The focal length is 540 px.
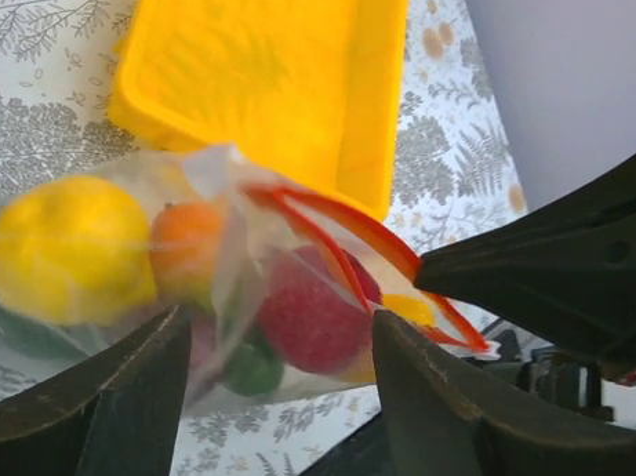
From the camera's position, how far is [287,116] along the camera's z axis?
1.620 ft

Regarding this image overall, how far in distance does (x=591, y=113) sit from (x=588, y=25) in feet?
0.358

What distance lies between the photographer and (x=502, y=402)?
8.3 centimetres

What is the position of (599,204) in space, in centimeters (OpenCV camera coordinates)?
(9.9, -1.2, 19.6)

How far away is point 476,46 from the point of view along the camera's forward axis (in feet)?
2.473

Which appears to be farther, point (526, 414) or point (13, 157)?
point (13, 157)

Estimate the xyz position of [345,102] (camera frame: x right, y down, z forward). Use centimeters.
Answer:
(2.7, -13.5, 54.7)

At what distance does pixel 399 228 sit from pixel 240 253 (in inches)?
15.35

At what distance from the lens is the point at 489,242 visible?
219mm

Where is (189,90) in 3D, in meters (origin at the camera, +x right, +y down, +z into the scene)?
(-0.102, -0.117, 0.428)

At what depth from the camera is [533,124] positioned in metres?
0.779

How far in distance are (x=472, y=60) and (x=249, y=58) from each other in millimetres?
381

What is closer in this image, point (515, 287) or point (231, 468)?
point (515, 287)

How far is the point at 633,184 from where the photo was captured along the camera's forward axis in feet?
0.619

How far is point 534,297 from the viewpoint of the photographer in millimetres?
220

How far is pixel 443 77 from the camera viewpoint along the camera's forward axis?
683 millimetres

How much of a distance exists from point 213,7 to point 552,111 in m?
0.506

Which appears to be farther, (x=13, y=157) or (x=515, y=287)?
(x=13, y=157)

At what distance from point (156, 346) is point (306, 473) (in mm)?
381

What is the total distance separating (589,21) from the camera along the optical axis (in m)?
0.702

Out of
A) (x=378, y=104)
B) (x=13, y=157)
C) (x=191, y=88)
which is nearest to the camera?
(x=13, y=157)

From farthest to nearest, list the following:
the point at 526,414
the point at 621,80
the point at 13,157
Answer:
1. the point at 621,80
2. the point at 13,157
3. the point at 526,414

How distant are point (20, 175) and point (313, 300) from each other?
23.6 centimetres
